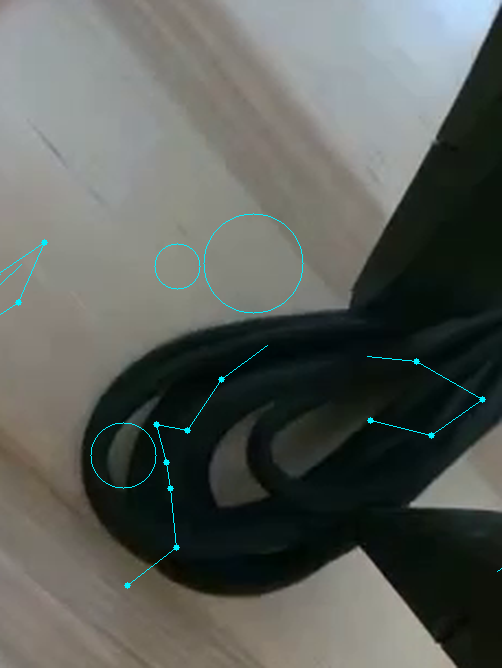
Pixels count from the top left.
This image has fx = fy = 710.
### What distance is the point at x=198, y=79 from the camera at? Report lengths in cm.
The range from the camera to the point at x=198, y=79 is 11.5 centimetres.

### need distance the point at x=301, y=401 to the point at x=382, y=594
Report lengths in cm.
A string stretched from the point at x=301, y=401 to the point at x=382, y=594 would measure 3.3 centimetres.

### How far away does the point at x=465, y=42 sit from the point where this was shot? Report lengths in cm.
The point at x=465, y=42 is at a depth of 12.9 centimetres.

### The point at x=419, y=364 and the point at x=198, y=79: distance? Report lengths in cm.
A string stretched from the point at x=419, y=364 to the point at x=198, y=79 would measure 5.4 centimetres.

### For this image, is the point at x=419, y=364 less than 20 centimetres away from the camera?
Yes.

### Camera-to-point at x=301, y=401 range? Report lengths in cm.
The estimated depth of the point at x=301, y=401 from the camera is 10.4 centimetres.

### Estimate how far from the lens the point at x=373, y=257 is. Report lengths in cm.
Measured from the camera, the point at x=373, y=257 is 9.7 centimetres away.

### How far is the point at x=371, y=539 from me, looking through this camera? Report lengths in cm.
The camera is separated from the point at x=371, y=539 by 9.0 centimetres.

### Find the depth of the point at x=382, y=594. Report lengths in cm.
The depth of the point at x=382, y=594 is 10.6 centimetres.

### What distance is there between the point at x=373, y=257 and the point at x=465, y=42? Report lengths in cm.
The Euclidean distance from the point at x=373, y=257 to the point at x=465, y=42 measures 5.4 centimetres.

